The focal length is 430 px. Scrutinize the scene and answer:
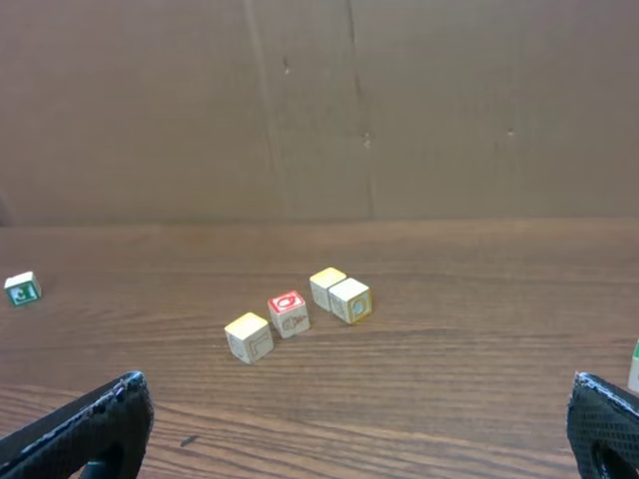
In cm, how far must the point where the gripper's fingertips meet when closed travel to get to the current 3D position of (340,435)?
23.7

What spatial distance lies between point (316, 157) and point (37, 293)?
408mm

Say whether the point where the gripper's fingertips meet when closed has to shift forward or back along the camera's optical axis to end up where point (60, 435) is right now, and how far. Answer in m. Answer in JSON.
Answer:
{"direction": "back", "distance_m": 0.024}

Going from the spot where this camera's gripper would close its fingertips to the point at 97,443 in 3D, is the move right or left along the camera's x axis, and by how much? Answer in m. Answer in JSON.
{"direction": "left", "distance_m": 0.047}

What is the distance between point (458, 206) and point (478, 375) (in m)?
0.31

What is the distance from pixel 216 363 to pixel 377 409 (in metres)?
0.16

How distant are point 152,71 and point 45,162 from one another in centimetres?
32.2

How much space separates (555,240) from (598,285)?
0.343 feet

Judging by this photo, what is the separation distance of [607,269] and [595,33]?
26.4 centimetres

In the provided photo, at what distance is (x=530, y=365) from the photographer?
329 mm

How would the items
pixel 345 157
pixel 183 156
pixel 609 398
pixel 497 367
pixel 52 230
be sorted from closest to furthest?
1. pixel 609 398
2. pixel 497 367
3. pixel 345 157
4. pixel 183 156
5. pixel 52 230

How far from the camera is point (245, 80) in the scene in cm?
62.5

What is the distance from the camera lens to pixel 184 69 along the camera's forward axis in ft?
2.14

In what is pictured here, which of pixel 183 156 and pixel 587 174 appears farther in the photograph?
pixel 183 156

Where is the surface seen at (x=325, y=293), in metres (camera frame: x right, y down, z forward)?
(0.007, 0.054, 0.439)

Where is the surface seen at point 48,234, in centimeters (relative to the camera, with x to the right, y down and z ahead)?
(-49.2, -0.9, 83.1)

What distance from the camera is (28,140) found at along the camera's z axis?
828 millimetres

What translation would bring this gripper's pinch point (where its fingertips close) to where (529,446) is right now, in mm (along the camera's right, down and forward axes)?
(128, 100, 173)

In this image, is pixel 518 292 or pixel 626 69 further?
pixel 626 69

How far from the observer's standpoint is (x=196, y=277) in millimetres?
574

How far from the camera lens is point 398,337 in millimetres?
391

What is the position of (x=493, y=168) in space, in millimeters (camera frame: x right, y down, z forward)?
(231, -94, 554)

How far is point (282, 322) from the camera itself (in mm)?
412

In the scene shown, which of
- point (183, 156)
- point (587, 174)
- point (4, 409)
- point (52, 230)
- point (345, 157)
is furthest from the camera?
point (52, 230)

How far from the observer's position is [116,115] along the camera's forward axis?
2.403ft

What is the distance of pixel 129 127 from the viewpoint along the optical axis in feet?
2.40

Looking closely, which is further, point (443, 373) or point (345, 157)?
point (345, 157)
